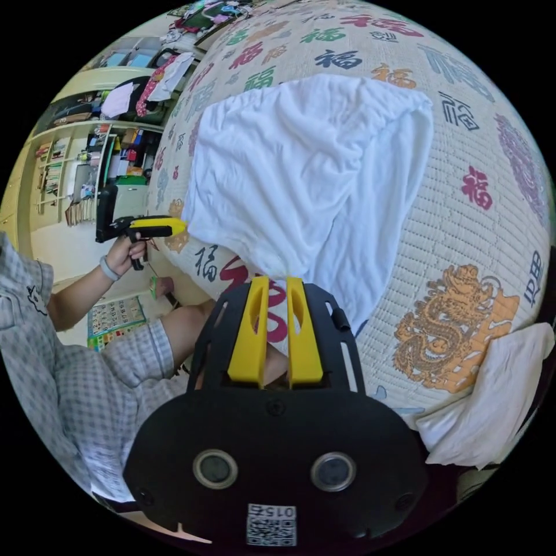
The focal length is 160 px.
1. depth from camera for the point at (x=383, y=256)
~14.2 cm.
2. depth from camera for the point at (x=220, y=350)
~6.8 cm.
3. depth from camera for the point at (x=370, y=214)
~14.1 cm.
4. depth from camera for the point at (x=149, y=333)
~31.9 cm.
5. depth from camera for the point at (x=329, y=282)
~18.2 cm.
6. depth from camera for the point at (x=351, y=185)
~14.0 cm.
